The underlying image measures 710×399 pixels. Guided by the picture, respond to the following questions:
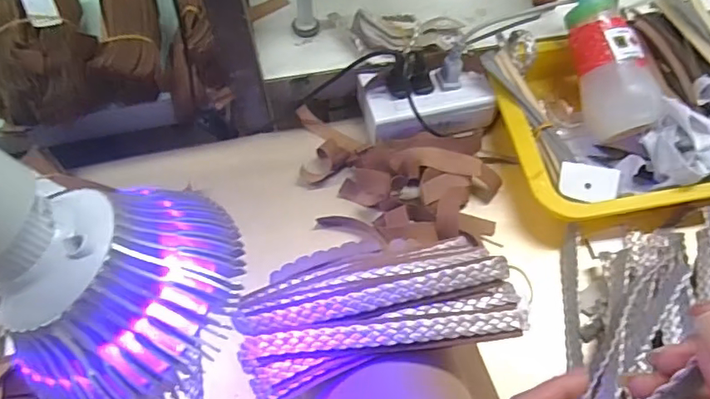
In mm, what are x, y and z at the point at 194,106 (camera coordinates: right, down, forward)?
(-153, -87, 522)

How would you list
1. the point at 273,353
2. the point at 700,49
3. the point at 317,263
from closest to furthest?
the point at 273,353 < the point at 317,263 < the point at 700,49

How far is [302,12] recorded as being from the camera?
54.8cm

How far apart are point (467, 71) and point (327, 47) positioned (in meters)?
0.142

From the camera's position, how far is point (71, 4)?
22.65 inches

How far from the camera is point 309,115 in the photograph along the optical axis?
1.756ft

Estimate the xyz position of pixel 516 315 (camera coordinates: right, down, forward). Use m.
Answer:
(0.100, 0.072, 0.325)

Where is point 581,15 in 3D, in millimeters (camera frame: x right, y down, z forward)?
(211, -170, 511)

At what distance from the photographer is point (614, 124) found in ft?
1.592

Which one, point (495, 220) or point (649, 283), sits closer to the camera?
point (649, 283)

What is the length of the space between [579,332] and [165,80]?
1.447 ft

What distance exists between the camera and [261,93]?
497mm

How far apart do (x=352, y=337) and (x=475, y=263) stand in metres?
0.090

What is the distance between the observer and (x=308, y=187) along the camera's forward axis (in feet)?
1.656

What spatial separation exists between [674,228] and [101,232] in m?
0.477

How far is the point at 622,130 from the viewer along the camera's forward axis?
0.483 metres

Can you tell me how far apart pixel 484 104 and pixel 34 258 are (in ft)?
1.449

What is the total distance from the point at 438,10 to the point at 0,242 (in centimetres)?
53.7

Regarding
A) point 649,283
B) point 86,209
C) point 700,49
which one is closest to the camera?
point 86,209

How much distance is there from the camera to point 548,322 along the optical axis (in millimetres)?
438

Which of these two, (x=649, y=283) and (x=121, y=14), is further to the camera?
(x=121, y=14)

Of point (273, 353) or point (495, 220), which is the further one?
point (495, 220)

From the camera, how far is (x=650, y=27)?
50.7cm
